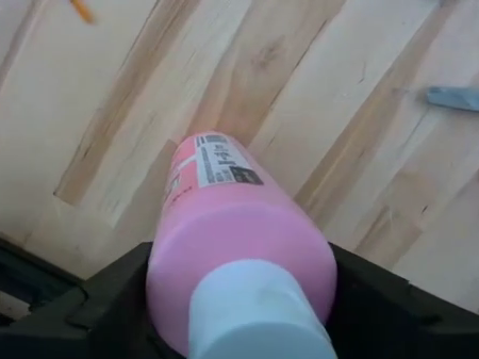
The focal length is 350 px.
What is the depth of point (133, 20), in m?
0.19
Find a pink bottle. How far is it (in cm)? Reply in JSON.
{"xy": [223, 213], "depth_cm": 7.9}
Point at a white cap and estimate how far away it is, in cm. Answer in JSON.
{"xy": [261, 326], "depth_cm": 5.5}
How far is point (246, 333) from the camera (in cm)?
5.5
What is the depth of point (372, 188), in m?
0.22
